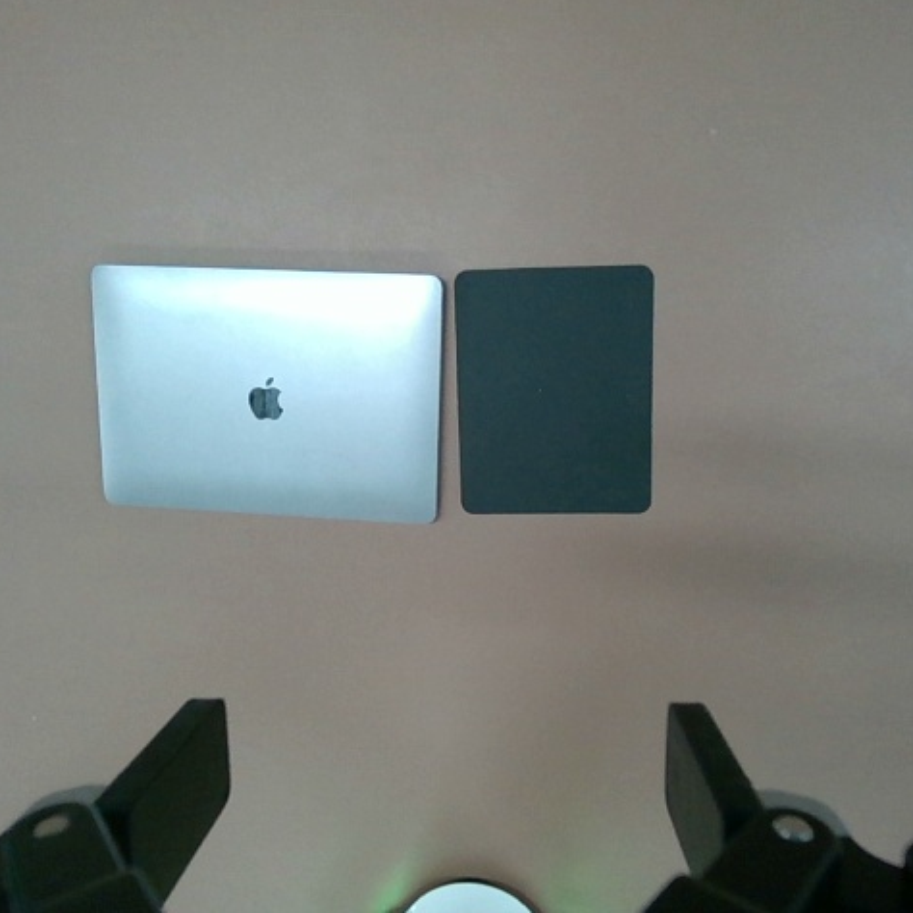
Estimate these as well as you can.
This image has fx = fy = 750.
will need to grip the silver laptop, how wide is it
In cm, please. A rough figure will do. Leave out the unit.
21

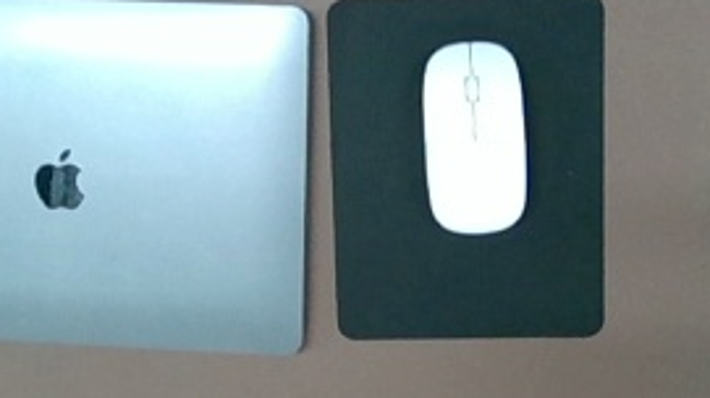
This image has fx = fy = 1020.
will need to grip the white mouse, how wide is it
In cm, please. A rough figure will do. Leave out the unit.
6

